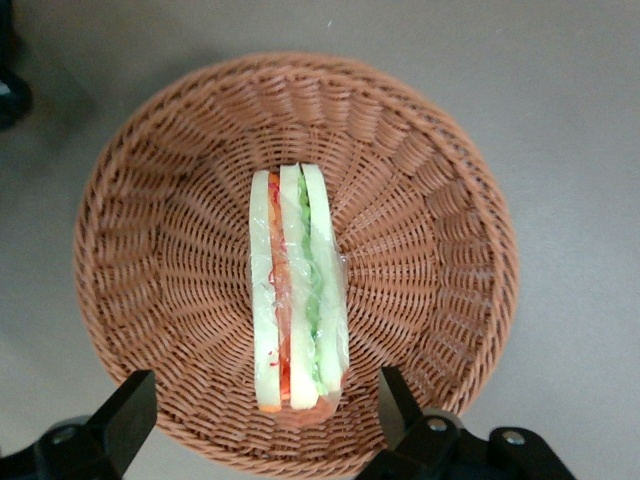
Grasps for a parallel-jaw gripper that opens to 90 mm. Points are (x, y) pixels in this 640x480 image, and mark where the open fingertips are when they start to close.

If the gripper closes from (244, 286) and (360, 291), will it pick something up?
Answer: Yes

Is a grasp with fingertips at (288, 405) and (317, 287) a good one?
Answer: No

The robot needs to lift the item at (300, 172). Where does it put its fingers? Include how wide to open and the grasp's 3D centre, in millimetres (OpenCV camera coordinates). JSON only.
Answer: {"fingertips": [[244, 295], [362, 289]], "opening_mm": 76, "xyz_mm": [-13, 30, 249]}

